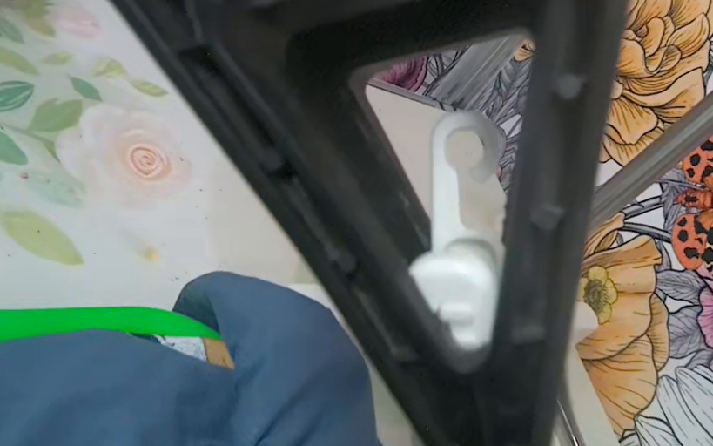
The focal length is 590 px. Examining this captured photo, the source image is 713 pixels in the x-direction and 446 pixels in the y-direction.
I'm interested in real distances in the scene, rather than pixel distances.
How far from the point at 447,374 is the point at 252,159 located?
0.035 m

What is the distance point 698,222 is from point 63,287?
0.569 meters

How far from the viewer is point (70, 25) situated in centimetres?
50.6

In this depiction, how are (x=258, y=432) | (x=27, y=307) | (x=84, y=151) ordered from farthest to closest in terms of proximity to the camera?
(x=84, y=151) > (x=27, y=307) > (x=258, y=432)

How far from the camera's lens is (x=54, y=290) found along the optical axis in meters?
0.386

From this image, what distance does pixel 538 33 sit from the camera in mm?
60

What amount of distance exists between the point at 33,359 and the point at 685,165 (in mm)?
603

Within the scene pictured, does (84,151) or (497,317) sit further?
(84,151)

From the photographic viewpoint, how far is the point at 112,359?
0.821 ft

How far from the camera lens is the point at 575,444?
1.711ft

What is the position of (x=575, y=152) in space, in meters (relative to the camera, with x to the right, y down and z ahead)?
(0.025, -0.007, 0.063)

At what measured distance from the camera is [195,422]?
26.3cm

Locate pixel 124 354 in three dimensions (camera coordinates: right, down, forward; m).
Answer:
(-0.093, 0.049, 0.256)

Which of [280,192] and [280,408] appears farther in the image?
[280,408]

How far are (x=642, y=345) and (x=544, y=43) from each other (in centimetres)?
64.7

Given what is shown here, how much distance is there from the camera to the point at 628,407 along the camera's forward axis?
0.631m

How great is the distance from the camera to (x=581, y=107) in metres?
0.061

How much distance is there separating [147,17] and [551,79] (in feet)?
0.151

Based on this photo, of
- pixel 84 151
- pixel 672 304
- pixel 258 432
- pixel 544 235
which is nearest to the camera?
pixel 544 235

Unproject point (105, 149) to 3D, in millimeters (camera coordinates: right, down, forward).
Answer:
(-187, -54, 460)

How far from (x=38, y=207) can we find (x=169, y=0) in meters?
0.386

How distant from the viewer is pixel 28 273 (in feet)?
1.254

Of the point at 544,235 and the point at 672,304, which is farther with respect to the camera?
the point at 672,304
